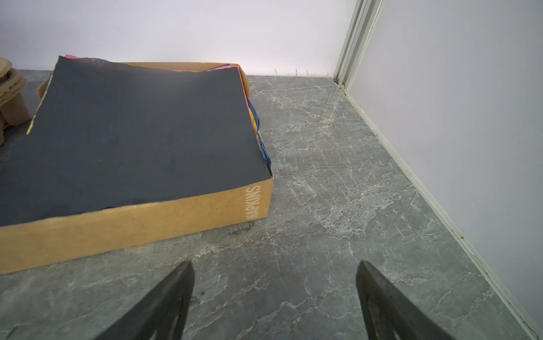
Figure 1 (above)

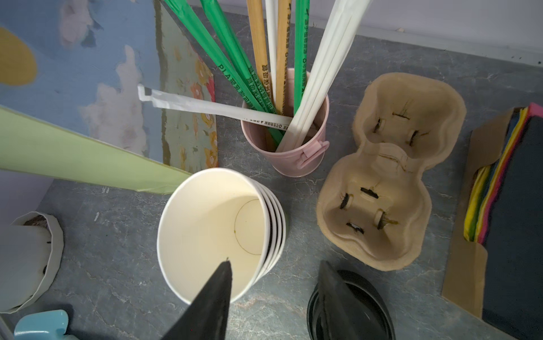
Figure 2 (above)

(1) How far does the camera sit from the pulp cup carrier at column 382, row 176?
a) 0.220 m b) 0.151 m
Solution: a) 0.220 m
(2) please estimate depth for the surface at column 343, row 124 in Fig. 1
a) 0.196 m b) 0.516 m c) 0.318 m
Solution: c) 0.318 m
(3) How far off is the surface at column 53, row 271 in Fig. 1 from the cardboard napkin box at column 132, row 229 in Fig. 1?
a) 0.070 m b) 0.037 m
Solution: a) 0.070 m
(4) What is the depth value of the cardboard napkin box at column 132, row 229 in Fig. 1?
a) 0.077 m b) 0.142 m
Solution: b) 0.142 m
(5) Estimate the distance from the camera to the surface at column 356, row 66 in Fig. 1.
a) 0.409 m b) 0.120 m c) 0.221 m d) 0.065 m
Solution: a) 0.409 m
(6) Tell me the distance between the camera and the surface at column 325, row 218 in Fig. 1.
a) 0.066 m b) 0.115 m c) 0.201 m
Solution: c) 0.201 m
